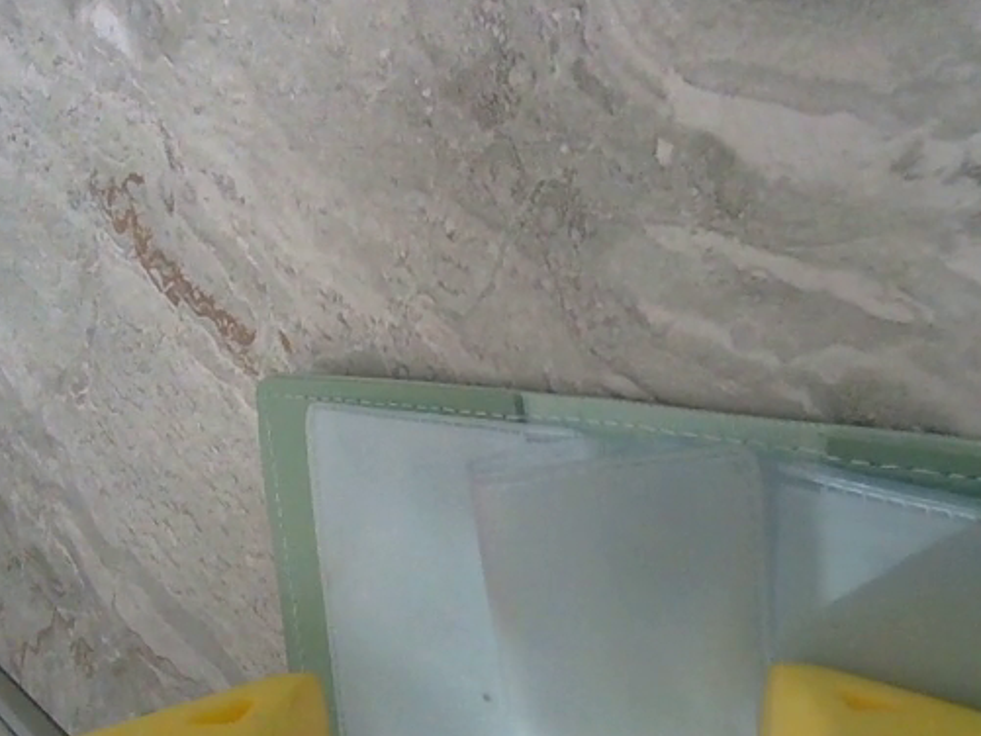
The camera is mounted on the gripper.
[request] Quick sanity check: is the holder at (x=396, y=592) closer than 1.6 inches to the end effector tips? Return JSON.
[reply] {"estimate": false}
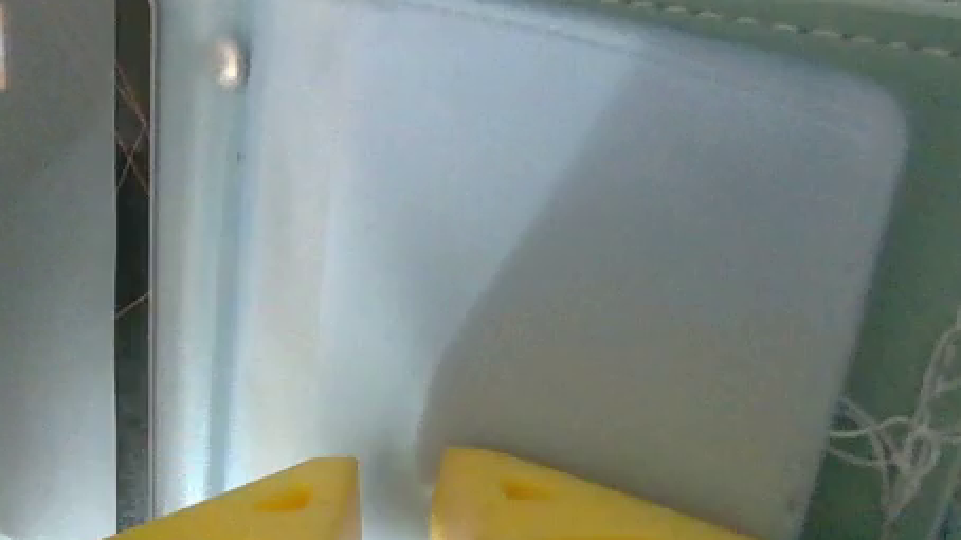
[request] Quick sanity check: is the card holder at (x=953, y=202) closer than 4 inches to the end effector tips? Return JSON.
[reply] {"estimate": true}
